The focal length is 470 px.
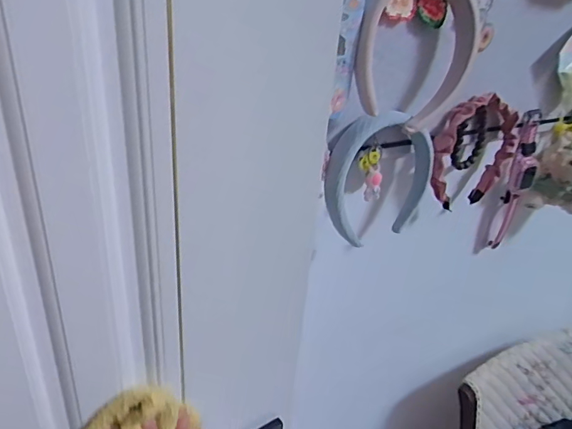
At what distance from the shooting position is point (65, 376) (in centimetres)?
32.0

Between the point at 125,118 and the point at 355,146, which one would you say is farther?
the point at 355,146

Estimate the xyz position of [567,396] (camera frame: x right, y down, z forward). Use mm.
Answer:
(586, 378, 984)

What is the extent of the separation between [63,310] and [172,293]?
0.07m

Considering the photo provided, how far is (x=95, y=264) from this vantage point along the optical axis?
0.30m

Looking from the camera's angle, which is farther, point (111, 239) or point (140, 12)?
point (111, 239)

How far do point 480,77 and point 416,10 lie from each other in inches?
7.29

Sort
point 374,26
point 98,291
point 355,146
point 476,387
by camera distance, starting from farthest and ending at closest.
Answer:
point 476,387, point 355,146, point 374,26, point 98,291

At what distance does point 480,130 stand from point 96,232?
500mm

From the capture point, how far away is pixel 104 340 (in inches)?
12.97

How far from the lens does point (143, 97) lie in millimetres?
268

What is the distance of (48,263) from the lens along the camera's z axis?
278 millimetres

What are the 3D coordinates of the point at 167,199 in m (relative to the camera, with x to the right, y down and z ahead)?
(-0.078, -0.010, 0.305)

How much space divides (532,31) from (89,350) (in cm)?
60.8

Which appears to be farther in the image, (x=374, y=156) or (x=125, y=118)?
(x=374, y=156)

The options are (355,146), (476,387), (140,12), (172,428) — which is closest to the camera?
(140,12)

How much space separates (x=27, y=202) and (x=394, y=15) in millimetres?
379

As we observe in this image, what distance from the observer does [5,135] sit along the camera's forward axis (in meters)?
0.23

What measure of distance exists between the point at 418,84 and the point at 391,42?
6.6 centimetres

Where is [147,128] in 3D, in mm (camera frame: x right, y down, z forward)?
(-83, -51, 276)

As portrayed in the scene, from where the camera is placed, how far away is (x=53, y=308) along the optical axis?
293mm

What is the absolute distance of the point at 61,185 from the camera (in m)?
0.26

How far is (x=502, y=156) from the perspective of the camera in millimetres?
637
